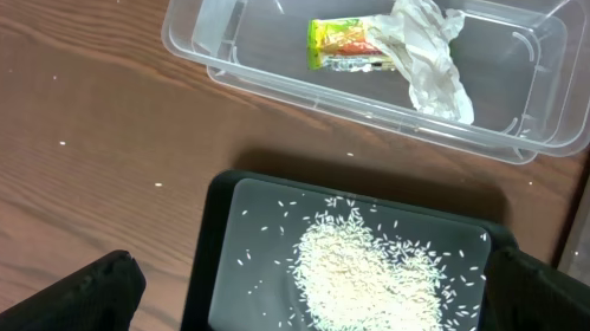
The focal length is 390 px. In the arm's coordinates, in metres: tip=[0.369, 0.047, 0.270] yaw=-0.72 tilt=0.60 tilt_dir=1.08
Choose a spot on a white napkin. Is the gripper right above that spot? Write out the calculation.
White napkin: at (413, 33)
Spot straight below the gripper: (353, 204)
Gap right in the picture: about 0.053 m
Gap up in the picture: about 0.144 m
Picture right, in the arm's axes = (cos(yaw), sin(yaw)) = (cos(-0.72), sin(-0.72)) = (0.752, -0.659)
Picture up, in the arm's axes = (-sin(yaw), cos(yaw)) = (0.659, 0.752)
Move = gap right * picture right + gap up * picture up = 0.053 * (0.752, -0.659) + 0.144 * (0.659, 0.752) = (0.135, 0.073) m
Goal = tip + move = (0.369, 0.047) + (0.135, 0.073) = (0.504, 0.120) m
Length of the move = sqrt(0.135^2 + 0.073^2) = 0.153 m
Lined up (within 0.02 m)? 0.153 >= 0.02, so no
